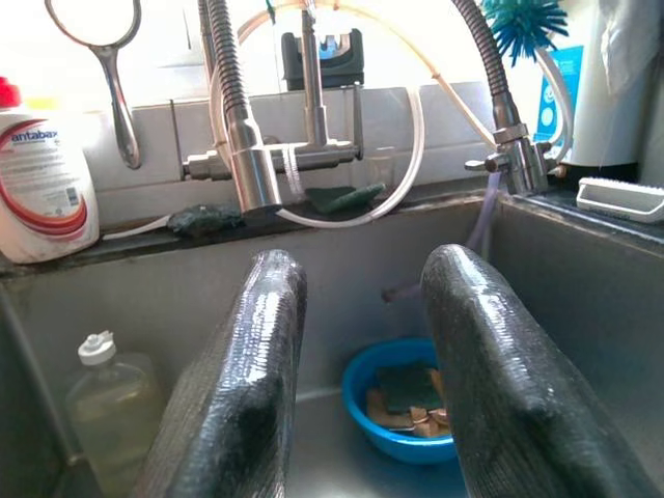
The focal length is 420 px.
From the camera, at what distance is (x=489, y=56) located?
0.30 meters

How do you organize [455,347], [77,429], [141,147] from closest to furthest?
[455,347], [77,429], [141,147]

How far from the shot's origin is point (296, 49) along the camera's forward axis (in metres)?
0.44

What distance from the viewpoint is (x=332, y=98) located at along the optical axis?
457 millimetres

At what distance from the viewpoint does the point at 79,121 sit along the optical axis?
0.41 m

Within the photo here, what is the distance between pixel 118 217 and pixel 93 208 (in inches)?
1.45

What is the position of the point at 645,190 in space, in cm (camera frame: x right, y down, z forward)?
(26.3, -4.7, 34.9)

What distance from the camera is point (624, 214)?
0.35 meters

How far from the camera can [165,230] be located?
1.388ft

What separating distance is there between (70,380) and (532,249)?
0.49m

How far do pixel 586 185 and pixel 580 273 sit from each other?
0.09 metres

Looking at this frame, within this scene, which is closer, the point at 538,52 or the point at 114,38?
the point at 538,52

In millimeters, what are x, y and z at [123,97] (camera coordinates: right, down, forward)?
(-213, -149, 409)

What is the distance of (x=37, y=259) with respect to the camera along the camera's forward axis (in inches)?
14.61

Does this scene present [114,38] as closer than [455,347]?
No

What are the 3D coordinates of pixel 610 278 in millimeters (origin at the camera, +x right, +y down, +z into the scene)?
(229, 27, 342)

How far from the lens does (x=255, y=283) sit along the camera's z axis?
0.262 feet

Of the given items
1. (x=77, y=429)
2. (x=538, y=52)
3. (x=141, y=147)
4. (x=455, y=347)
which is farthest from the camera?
(x=141, y=147)

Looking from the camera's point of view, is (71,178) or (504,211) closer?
(71,178)

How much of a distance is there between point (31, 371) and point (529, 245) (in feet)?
1.66

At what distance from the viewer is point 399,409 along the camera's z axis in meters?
0.43

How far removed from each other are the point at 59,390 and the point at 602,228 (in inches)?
20.78

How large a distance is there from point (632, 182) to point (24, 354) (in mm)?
612
